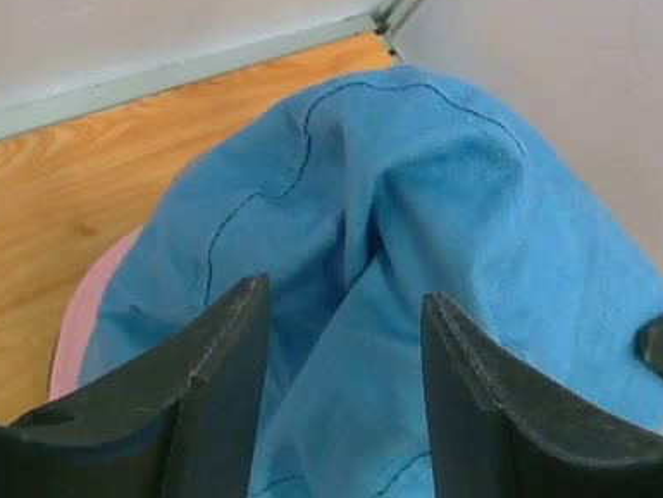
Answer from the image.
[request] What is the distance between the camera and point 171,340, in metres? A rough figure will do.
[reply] 0.11 metres
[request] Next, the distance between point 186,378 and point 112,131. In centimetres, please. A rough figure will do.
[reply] 49 centimetres
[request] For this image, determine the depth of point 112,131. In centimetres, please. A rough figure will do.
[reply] 54 centimetres
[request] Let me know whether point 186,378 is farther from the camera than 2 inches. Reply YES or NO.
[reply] YES
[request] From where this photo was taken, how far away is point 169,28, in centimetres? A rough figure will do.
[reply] 56 centimetres
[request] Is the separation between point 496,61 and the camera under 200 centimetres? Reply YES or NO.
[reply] YES
